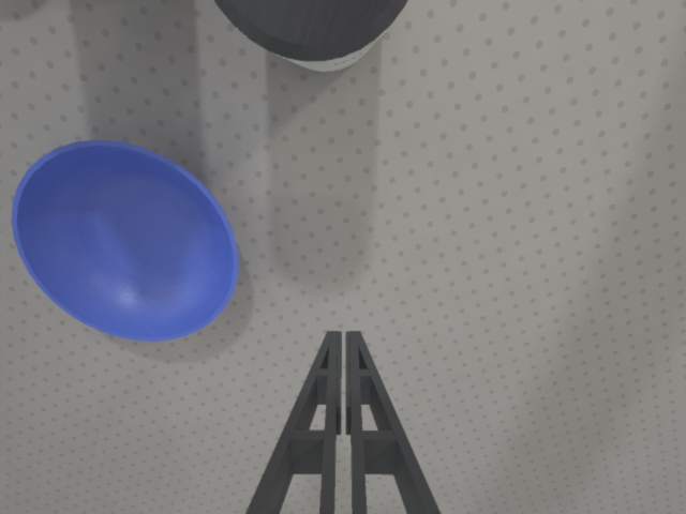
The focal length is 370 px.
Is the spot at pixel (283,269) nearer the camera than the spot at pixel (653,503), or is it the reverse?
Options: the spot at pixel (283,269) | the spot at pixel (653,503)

the spot at pixel (283,269)

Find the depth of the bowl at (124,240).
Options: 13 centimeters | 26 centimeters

26 centimeters

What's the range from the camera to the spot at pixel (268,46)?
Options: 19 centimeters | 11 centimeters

11 centimeters

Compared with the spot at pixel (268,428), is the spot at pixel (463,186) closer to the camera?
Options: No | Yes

Yes

